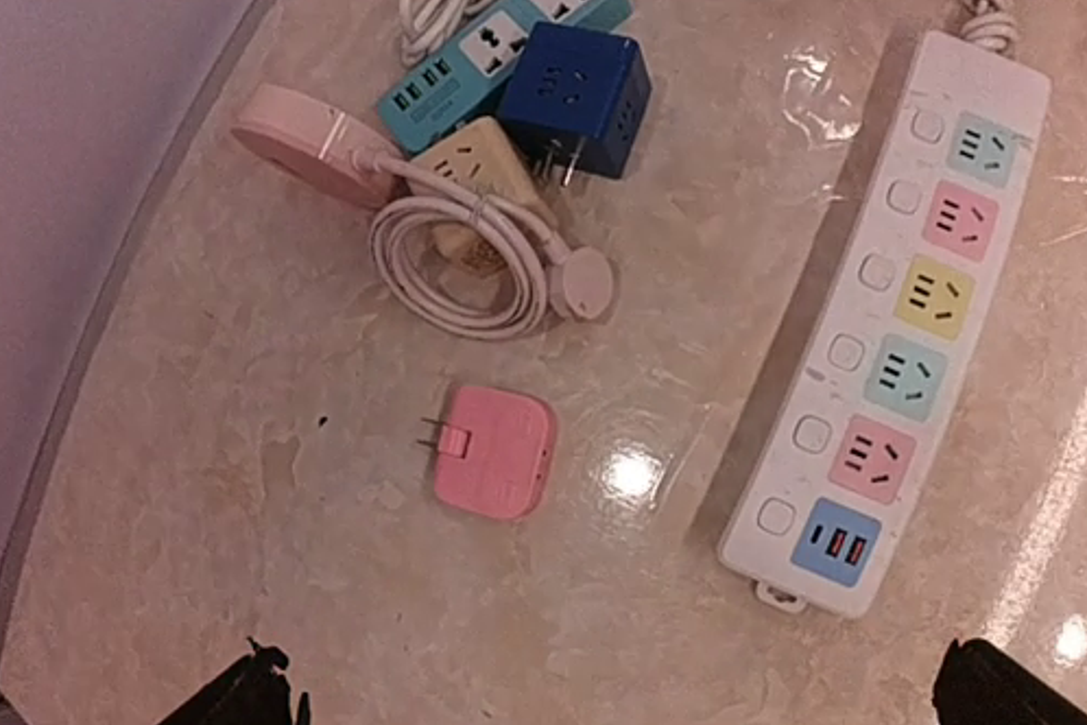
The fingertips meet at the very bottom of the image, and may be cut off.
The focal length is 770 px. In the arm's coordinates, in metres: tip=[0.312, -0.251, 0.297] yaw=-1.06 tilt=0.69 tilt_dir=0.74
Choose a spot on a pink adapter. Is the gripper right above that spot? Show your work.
Pink adapter: pixel (496, 437)
Going straight down, the gripper lands at: (716, 543)
Offset right in the image ≈ -0.111 m
Offset up in the image ≈ 0.054 m
Image right, in the arm's axes = (cos(yaw), sin(yaw)) = (cos(-1.06), sin(-1.06)) = (0.489, -0.872)
Image up, in the arm's axes = (-sin(yaw), cos(yaw)) = (0.872, 0.489)
Move = offset right · image right + offset up · image up = -0.111 · (0.489, -0.872) + 0.054 · (0.872, 0.489) = (-0.007, 0.123) m
Target = tip + move = (0.312, -0.251) + (-0.007, 0.123) = (0.305, -0.128) m
Distance to move = √((-0.007)² + 0.123²) = 0.123 m
Lined up (within 0.02 m)? 0.123 ≥ 0.02, so no
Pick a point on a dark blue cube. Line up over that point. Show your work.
Dark blue cube: pixel (572, 103)
Going straight down, the gripper lands at: (716, 543)
Offset right in the image ≈ -0.057 m
Offset up in the image ≈ 0.213 m
Image right, in the arm's axes = (cos(yaw), sin(yaw)) = (cos(-1.06), sin(-1.06)) = (0.489, -0.872)
Image up, in the arm's axes = (-sin(yaw), cos(yaw)) = (0.872, 0.489)
Move = offset right · image right + offset up · image up = -0.057 · (0.489, -0.872) + 0.213 · (0.872, 0.489) = (0.158, 0.154) m
Target = tip + move = (0.312, -0.251) + (0.158, 0.154) = (0.470, -0.097) m
Distance to move = √(0.158² + 0.154²) = 0.221 m
Already lined up (within 0.02 m)? 0.221 ≥ 0.02, so no
